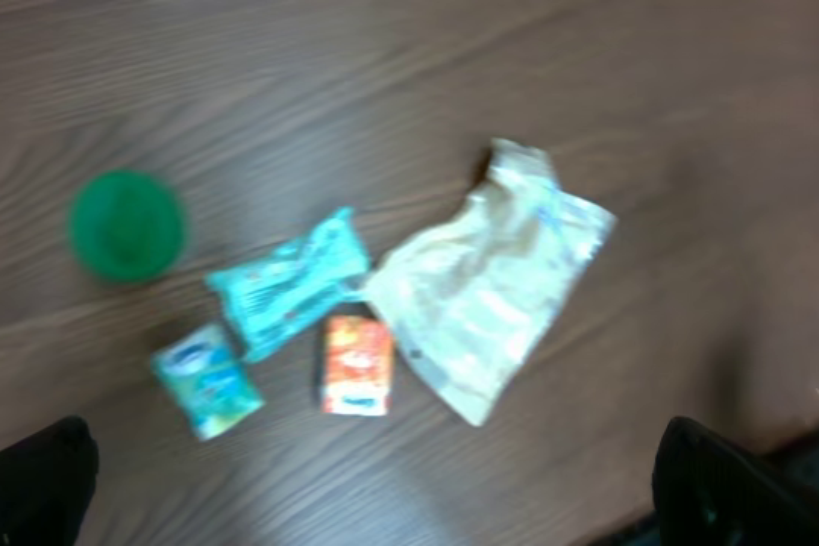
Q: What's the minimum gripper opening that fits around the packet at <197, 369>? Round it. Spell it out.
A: Five centimetres.
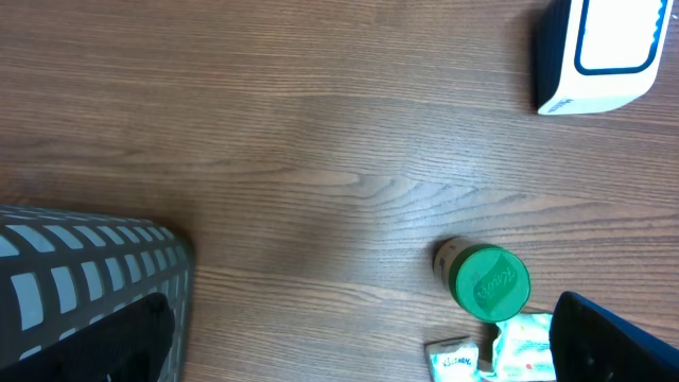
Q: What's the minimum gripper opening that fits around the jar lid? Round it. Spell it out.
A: Six centimetres.
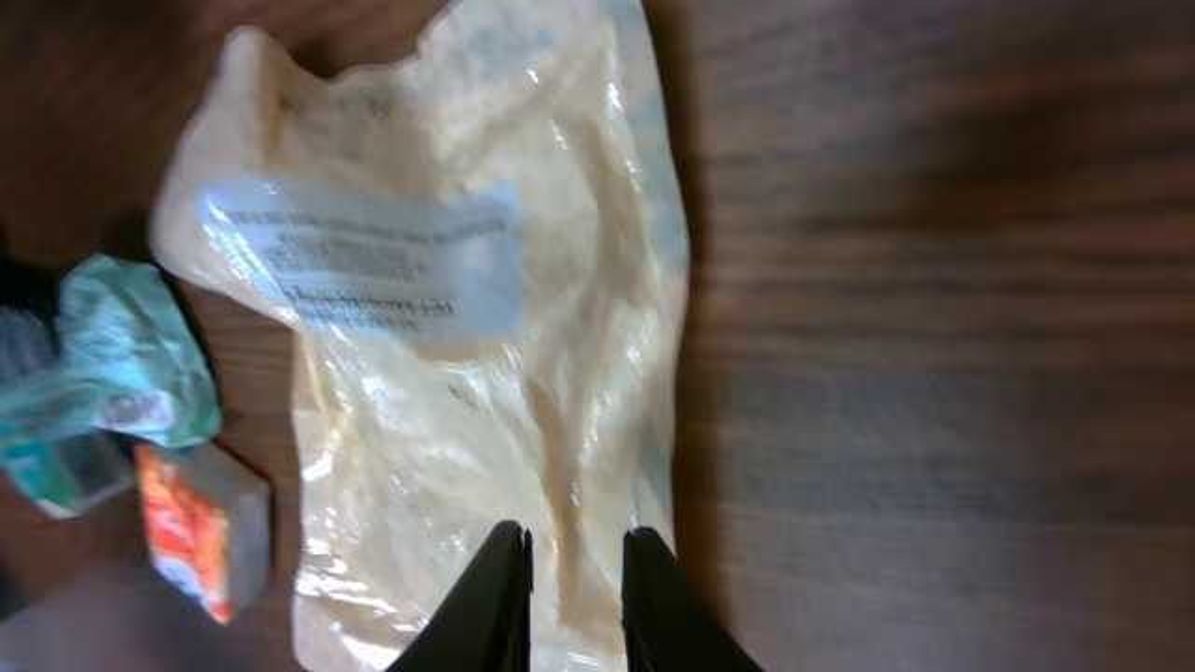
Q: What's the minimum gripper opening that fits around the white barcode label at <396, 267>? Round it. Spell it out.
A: Three centimetres.
